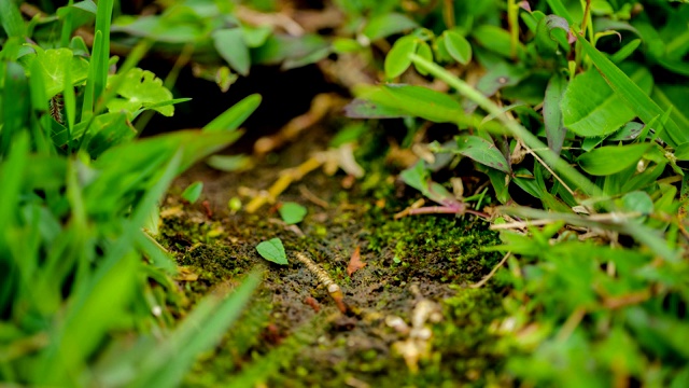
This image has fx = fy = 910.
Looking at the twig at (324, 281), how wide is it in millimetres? 3 millimetres
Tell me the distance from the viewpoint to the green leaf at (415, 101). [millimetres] 248 millimetres
